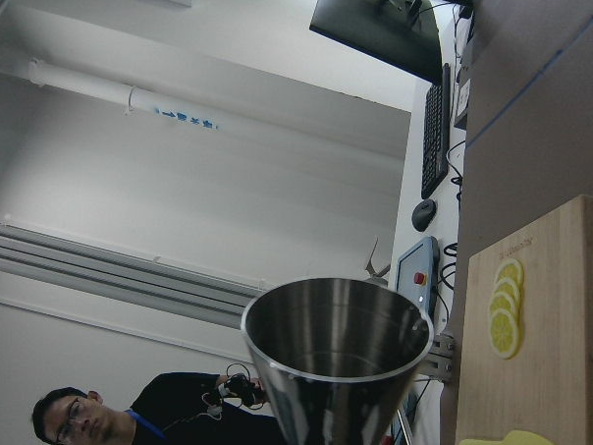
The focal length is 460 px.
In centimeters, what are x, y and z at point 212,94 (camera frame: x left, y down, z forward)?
(47.1, -71.7, 257.6)

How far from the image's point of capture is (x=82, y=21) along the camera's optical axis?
7.599ft

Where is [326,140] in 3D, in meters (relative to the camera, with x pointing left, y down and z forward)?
(-0.174, -0.474, 2.666)

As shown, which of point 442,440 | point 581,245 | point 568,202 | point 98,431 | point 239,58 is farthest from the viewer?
point 239,58

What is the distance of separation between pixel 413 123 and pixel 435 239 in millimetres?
682

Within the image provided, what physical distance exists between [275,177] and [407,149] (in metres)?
1.349

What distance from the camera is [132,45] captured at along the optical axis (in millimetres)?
2389

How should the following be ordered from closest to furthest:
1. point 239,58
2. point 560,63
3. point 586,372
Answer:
point 586,372 → point 560,63 → point 239,58

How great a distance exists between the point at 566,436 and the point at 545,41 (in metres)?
0.538

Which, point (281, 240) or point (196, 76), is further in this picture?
point (281, 240)

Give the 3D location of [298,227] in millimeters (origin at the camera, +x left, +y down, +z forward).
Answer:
(-15, 30, 2791)

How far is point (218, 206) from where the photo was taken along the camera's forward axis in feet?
9.071

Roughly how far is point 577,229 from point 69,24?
8.491 ft

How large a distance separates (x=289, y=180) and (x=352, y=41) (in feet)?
6.304

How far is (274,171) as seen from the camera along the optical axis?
114.03 inches

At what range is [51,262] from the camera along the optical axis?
653 millimetres

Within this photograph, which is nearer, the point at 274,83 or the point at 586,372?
the point at 586,372

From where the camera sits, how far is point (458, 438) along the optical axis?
1.931ft

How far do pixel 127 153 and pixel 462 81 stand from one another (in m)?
2.239

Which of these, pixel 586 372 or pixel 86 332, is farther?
pixel 86 332

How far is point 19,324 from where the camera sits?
2.401 m

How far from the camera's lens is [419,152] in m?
1.491

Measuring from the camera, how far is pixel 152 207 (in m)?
2.701
